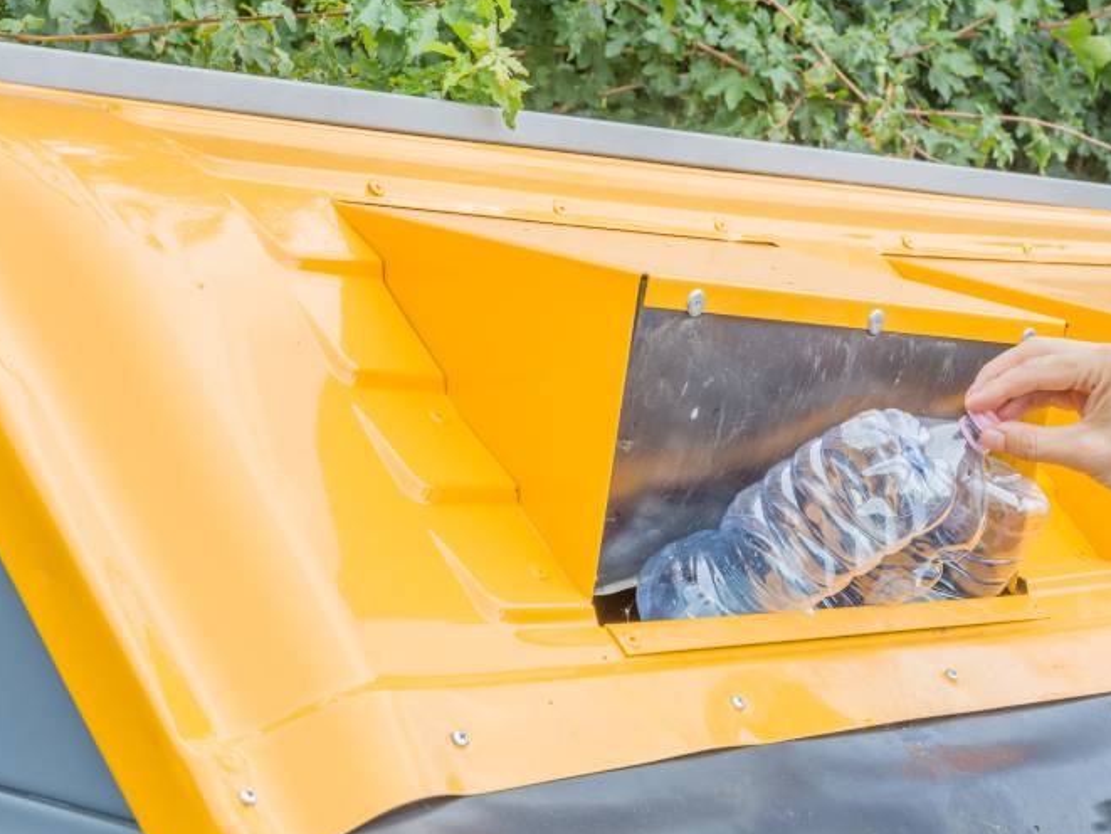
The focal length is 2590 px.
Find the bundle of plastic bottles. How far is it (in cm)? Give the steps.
Pixel: (856, 525)
Edge pixels: (639, 580), (1032, 485)
Span in the image = √((1032 - 639)² + (580 - 485)²) = 404 px
Real span ≈ 27.0 cm
Distance = focal length · real span / span in the image = 2590 · 27.0 / 404 = 173.1 cm
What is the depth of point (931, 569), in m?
1.81
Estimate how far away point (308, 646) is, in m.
1.46
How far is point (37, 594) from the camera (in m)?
1.45
